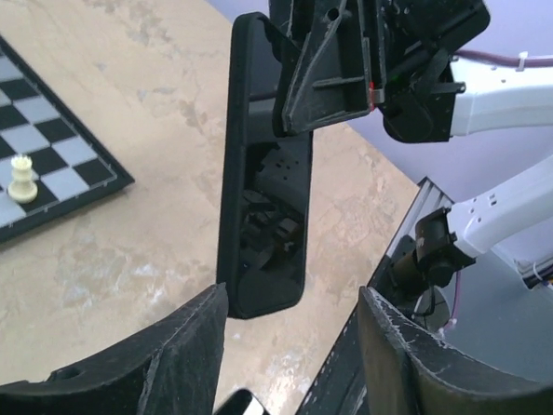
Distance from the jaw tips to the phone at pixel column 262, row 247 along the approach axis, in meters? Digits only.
0.045
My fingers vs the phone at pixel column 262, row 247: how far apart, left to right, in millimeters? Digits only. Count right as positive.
-17
